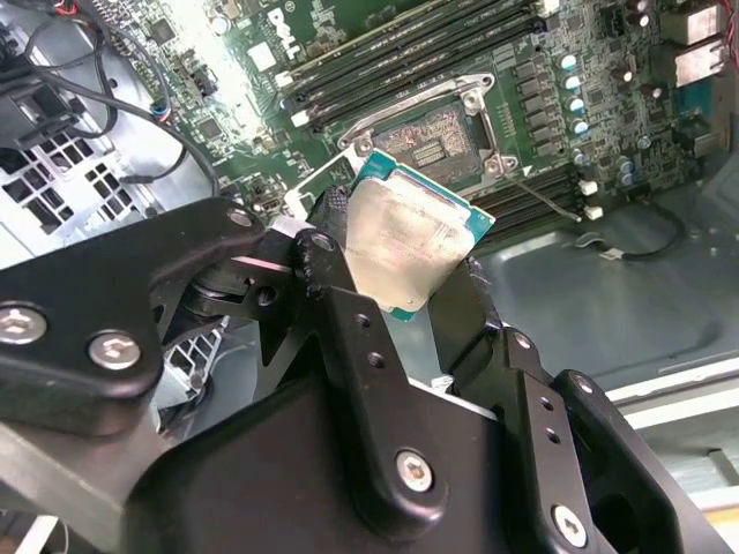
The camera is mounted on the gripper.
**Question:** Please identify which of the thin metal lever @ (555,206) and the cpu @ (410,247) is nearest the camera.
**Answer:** cpu

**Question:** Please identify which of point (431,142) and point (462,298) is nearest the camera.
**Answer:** point (462,298)

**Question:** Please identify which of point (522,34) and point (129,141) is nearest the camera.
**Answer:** point (522,34)

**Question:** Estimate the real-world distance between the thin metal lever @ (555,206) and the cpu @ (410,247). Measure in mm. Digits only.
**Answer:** 206

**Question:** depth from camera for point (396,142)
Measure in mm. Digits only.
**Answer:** 291

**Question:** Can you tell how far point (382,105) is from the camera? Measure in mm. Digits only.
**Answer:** 279

